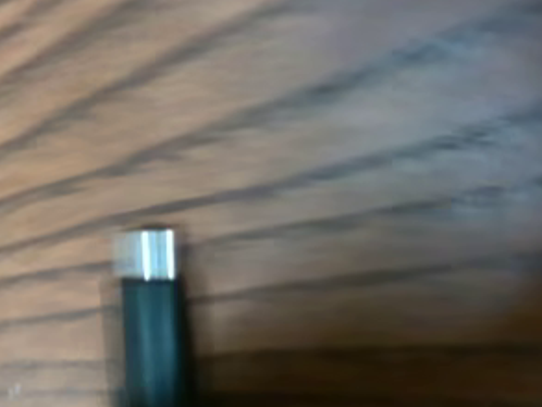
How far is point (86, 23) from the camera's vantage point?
84 millimetres

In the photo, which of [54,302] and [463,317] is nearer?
[463,317]

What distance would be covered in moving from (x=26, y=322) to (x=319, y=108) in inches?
2.69

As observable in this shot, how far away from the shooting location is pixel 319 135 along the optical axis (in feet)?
0.245

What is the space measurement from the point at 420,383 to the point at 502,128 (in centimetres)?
3.1

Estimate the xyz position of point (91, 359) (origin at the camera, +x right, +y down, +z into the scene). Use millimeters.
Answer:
(-31, 27, 100)

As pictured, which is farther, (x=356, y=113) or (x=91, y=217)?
(x=91, y=217)

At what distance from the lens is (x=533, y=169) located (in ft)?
0.219

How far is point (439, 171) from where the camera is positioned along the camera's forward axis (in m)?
0.070

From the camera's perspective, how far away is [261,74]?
75 mm

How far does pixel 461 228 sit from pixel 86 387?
69 millimetres

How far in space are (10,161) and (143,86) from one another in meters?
0.031

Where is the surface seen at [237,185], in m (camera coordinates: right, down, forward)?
(-0.005, -0.002, 0.081)

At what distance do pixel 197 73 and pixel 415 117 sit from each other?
2.8 centimetres

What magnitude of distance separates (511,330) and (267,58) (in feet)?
0.135

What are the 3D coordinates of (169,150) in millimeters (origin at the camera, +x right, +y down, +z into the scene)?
(-14, -7, 83)

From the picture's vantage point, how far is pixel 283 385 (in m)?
0.085

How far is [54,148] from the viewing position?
0.092 m

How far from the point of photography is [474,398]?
2.93 inches

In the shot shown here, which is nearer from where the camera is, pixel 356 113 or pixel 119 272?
pixel 356 113

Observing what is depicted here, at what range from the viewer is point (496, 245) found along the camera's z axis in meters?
0.070
